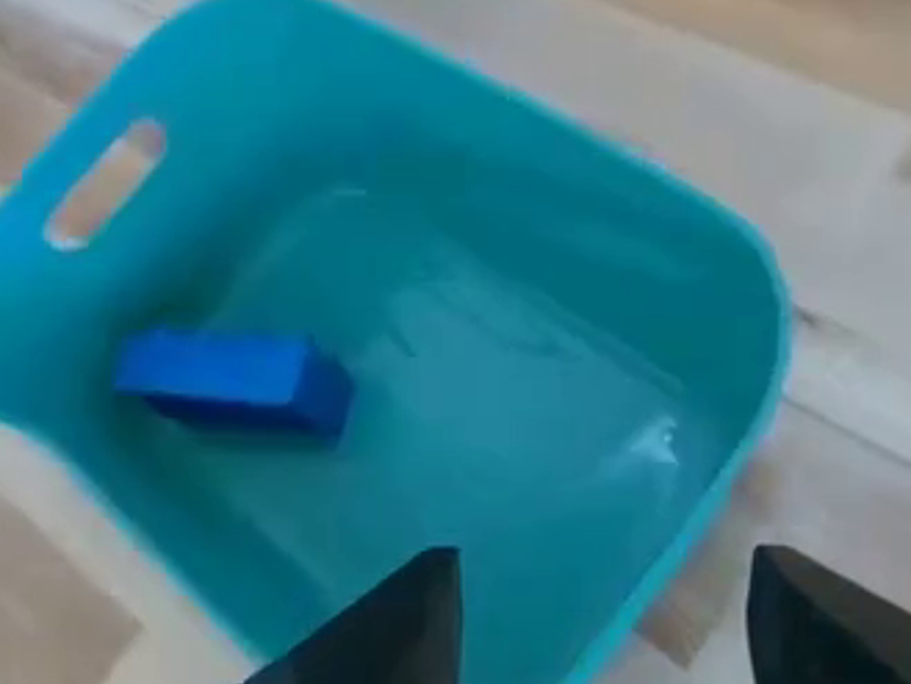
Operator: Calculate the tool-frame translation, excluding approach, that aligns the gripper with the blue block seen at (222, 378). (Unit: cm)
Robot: left 9.9 cm, down 2.3 cm
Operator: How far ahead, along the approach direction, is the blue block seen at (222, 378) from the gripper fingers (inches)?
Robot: 6.3 in
